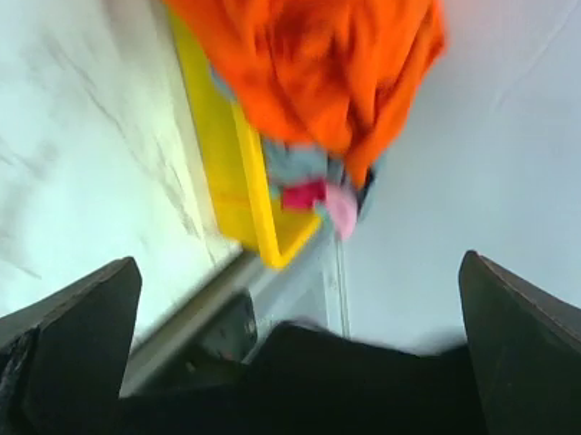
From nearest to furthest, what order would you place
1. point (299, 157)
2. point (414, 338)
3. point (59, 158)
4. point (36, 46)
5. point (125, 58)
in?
point (36, 46) < point (59, 158) < point (125, 58) < point (299, 157) < point (414, 338)

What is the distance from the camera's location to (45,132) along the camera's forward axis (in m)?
0.325

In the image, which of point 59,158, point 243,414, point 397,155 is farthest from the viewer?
point 397,155

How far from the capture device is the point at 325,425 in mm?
383

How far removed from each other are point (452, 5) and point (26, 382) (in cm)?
52.5

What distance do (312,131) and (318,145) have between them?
2.3cm

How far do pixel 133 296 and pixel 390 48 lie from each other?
30.6 cm

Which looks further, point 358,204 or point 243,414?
point 358,204

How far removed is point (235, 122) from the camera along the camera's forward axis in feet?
1.331

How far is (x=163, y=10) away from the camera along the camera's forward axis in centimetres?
39.0

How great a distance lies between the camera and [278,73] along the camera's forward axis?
14.33 inches

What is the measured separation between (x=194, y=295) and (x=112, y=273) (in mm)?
355

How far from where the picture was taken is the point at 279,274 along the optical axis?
58.7 centimetres

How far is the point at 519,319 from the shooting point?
0.108 meters

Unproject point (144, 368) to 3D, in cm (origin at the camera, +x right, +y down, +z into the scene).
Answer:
(-10.8, 11.1, 42.1)

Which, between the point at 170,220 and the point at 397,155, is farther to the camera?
the point at 397,155

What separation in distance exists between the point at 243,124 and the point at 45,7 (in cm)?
14.0

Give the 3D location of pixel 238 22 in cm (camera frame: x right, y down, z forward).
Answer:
(-3.0, -11.3, 32.2)

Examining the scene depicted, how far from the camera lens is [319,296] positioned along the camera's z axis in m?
0.697

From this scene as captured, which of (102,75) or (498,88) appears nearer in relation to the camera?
(102,75)

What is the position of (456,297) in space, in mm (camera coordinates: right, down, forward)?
(200, 97, 676)

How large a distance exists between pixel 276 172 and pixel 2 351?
14.66 inches

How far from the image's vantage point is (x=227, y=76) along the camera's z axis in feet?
1.134
